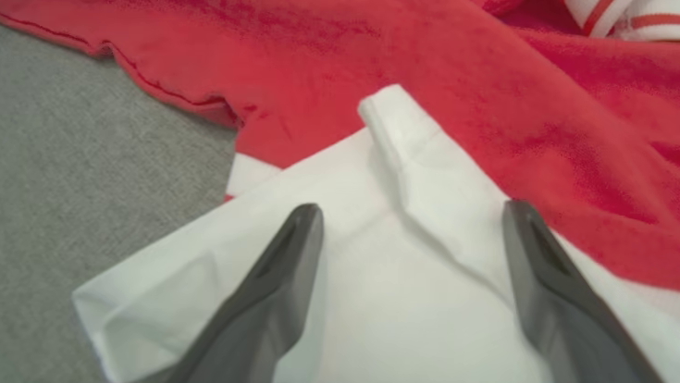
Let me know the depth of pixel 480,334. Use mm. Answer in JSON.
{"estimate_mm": 97}
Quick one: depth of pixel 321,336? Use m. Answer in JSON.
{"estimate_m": 0.107}
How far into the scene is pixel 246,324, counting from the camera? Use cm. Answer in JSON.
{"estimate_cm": 7.8}
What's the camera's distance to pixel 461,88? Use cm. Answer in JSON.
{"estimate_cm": 12.6}
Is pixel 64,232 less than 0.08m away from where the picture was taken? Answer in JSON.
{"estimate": false}
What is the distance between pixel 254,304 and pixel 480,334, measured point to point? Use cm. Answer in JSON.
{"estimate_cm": 4.9}
